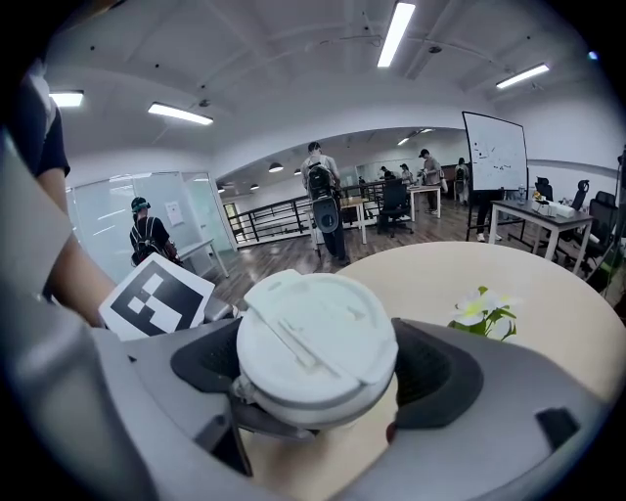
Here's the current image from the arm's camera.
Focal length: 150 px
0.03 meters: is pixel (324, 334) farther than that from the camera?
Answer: yes
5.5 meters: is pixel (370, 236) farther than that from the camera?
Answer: no
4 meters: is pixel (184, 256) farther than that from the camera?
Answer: no
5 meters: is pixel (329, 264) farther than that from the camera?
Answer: no
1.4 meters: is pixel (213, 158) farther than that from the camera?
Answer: yes
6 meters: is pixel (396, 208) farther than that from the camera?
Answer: no
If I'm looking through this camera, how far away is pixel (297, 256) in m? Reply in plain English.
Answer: Around 2.53 meters.
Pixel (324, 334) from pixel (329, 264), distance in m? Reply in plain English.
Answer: Around 2.02 meters.
